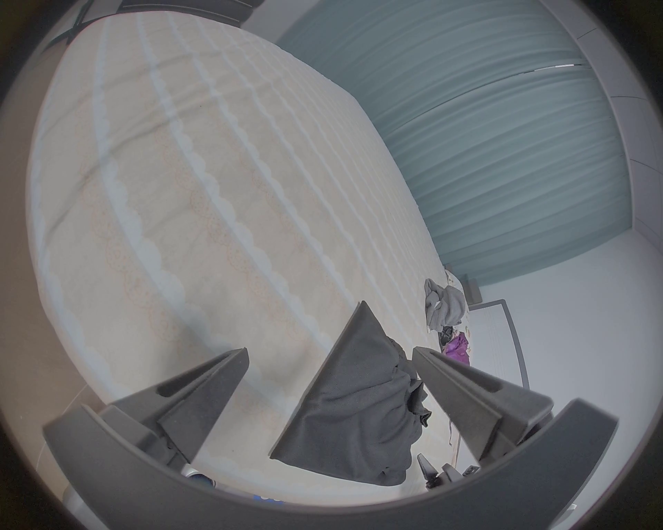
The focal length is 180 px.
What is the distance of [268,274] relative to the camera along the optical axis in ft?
0.537

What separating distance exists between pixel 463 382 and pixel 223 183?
221 millimetres

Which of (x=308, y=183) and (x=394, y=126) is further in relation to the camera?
(x=394, y=126)

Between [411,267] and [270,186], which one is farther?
[411,267]

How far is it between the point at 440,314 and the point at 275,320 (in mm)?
529

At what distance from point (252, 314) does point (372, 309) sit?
199mm

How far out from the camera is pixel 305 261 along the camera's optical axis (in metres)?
0.204

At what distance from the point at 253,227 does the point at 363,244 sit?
208 mm

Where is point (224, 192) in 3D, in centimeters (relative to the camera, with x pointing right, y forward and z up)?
(-10.1, 14.9, 6.9)

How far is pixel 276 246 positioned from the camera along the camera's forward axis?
0.180 metres

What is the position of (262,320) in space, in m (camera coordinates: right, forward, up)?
(-0.058, 0.146, -0.047)

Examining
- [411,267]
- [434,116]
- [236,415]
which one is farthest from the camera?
[434,116]

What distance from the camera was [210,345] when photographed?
0.354 feet

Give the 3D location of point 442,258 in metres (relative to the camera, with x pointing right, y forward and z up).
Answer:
(1.115, 1.603, 0.062)

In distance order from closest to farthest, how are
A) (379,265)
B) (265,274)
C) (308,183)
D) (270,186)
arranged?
(265,274), (270,186), (308,183), (379,265)

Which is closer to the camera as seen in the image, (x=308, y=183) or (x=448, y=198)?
(x=308, y=183)

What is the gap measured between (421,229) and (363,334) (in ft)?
2.863

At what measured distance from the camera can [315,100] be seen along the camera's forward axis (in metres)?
0.386

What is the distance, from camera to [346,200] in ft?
1.064

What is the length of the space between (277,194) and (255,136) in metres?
0.093

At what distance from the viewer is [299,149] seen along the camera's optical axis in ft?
0.849

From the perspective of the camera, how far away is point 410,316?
0.412 m

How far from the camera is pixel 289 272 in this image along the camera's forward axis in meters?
0.183
